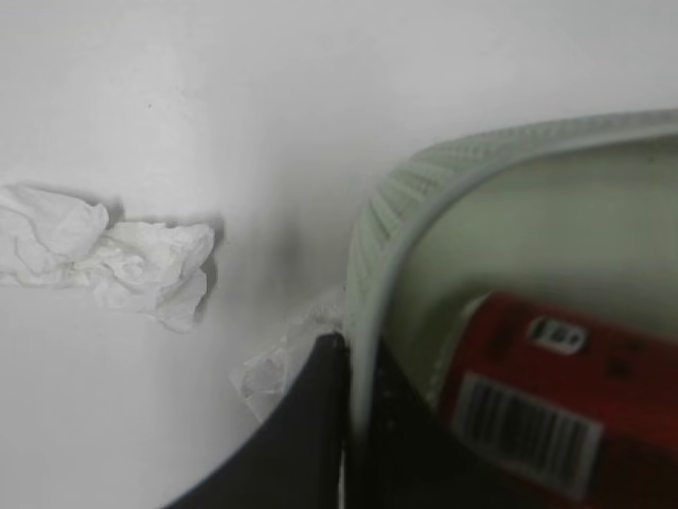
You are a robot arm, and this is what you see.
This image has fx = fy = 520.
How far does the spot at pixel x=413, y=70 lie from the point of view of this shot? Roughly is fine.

222mm

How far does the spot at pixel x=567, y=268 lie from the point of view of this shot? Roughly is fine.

182mm

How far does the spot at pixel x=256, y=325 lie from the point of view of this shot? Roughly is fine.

224mm

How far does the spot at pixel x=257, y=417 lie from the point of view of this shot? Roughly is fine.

226mm

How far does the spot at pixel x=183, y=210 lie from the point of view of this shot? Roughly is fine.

213mm

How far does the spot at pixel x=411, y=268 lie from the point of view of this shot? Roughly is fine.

172mm

